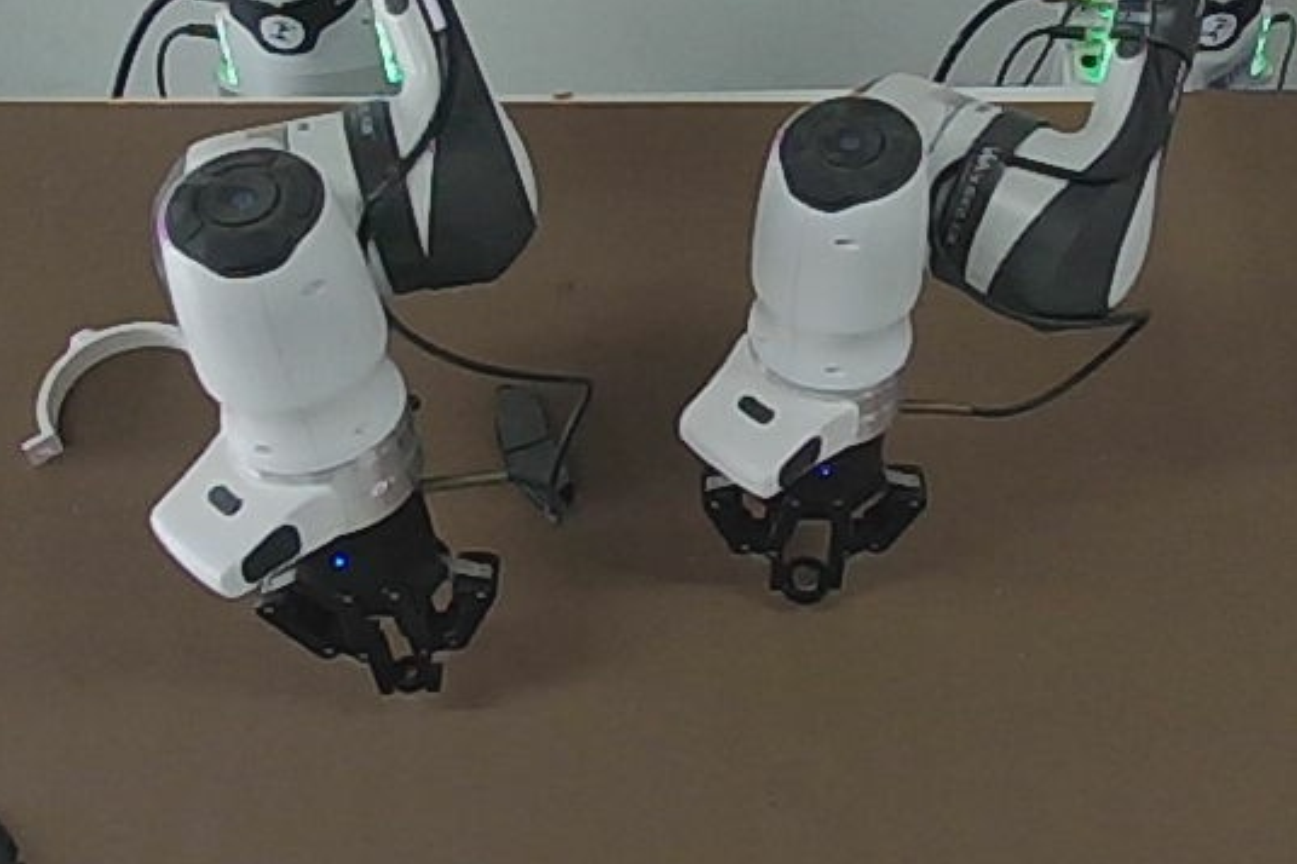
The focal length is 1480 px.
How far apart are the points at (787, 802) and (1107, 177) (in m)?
0.418
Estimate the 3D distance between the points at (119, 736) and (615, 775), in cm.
30.4
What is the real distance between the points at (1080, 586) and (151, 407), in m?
0.657
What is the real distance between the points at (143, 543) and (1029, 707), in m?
0.590
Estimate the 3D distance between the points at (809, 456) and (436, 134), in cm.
24.9
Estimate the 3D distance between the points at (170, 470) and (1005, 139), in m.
0.619
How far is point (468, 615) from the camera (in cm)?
82.6
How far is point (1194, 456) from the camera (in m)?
1.046
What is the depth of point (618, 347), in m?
1.096
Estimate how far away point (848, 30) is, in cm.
201.7
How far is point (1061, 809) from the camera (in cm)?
89.6
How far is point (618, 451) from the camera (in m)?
1.040
